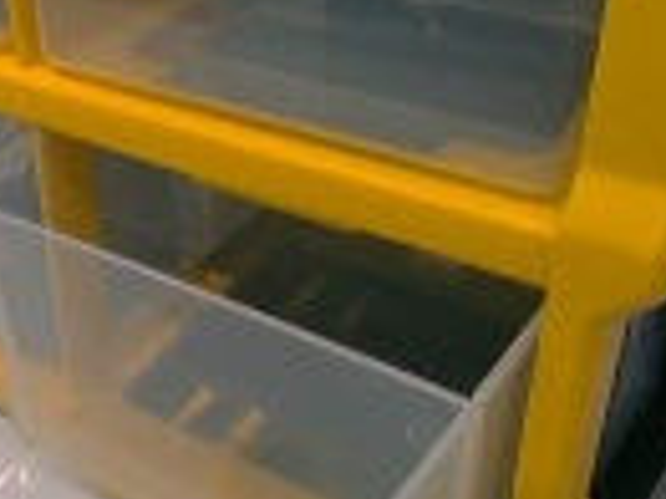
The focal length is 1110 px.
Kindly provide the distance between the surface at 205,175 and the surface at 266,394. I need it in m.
0.045 m
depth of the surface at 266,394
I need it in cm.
21.1 cm
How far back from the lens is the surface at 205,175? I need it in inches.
8.7 in
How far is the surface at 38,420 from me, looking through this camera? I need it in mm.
266 mm
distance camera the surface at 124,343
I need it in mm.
227 mm
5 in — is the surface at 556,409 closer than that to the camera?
no
